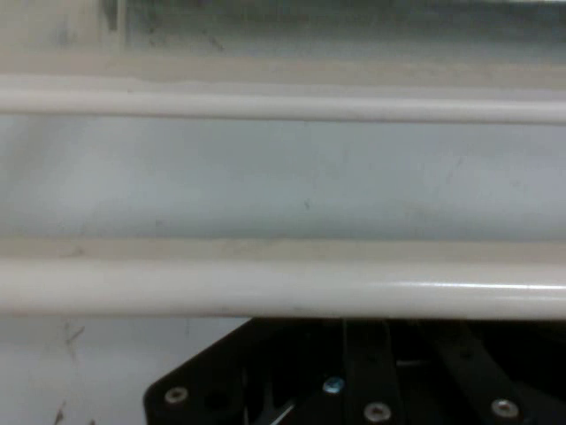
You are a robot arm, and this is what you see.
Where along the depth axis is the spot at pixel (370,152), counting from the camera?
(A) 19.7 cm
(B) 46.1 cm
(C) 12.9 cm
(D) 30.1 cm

D

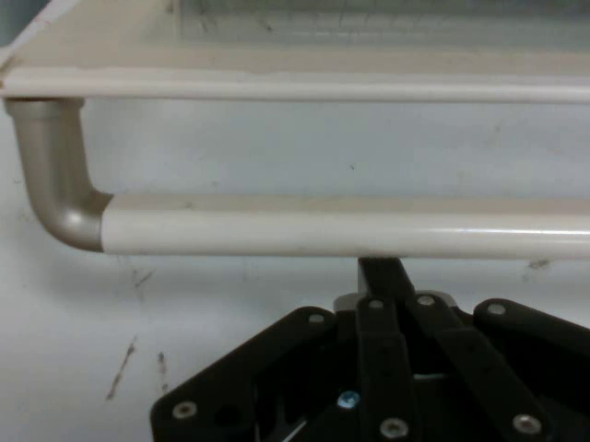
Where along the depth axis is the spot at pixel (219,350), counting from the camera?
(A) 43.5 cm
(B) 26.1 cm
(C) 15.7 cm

B

